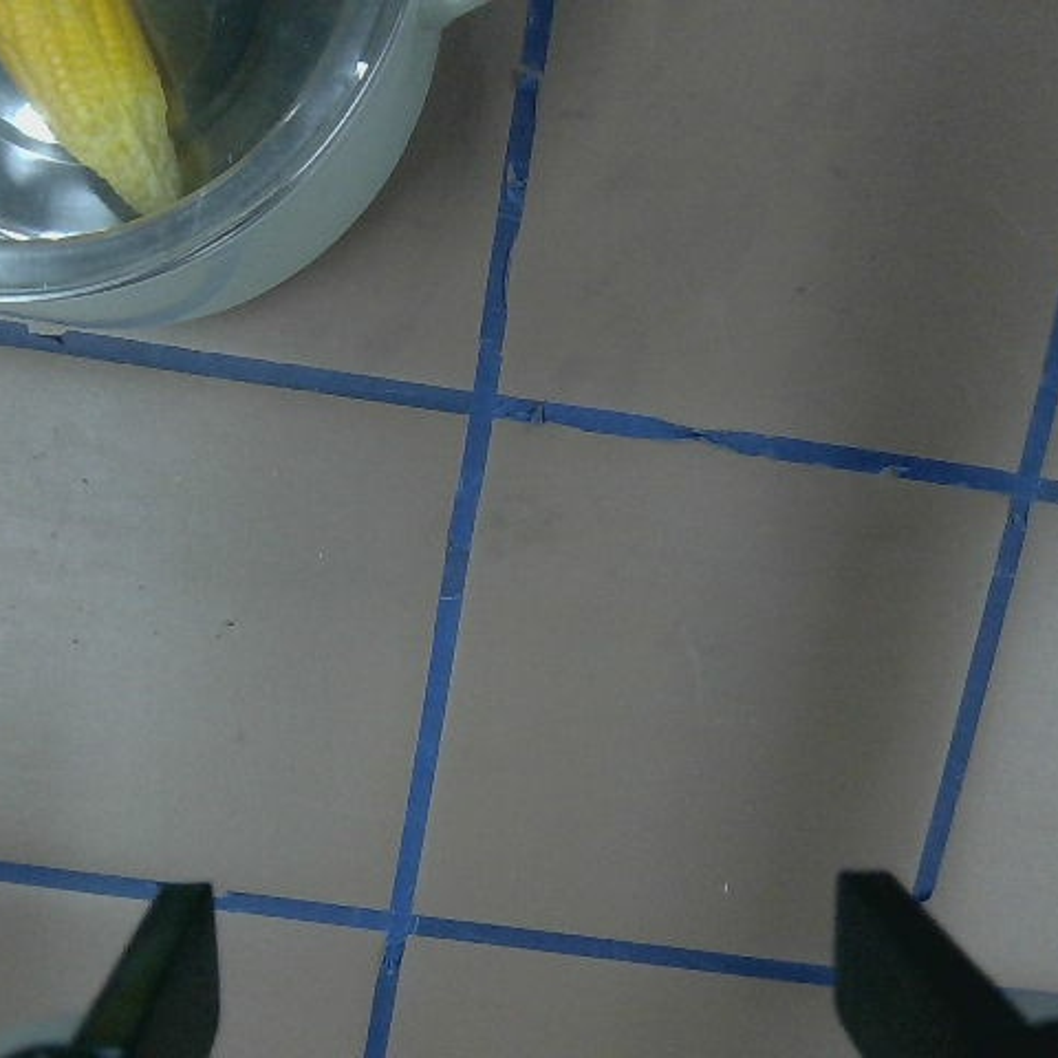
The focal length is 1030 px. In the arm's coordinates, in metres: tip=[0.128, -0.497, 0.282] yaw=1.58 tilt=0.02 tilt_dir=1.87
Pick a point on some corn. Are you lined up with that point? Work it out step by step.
Corn: at (87, 80)
Spot straight below the gripper: (458, 595)
Error right in the image ≈ -0.114 m
Error up in the image ≈ 0.182 m
Image right, in the arm's axes = (cos(yaw), sin(yaw)) = (cos(1.58), sin(1.58)) = (-0.009, 1.000)
Image up, in the arm's axes = (-sin(yaw), cos(yaw)) = (-1.000, -0.009)
Move = error right * image right + error up * image up = -0.114 * (-0.009, 1.000) + 0.182 * (-1.000, -0.009) = (-0.181, -0.116) m
Target = tip + move = (0.128, -0.497) + (-0.181, -0.116) = (-0.053, -0.613) m
Distance to move = sqrt((-0.181)^2 + (-0.116)^2) = 0.215 m
Lined up (within 0.02 m)? 0.215 >= 0.02, so no
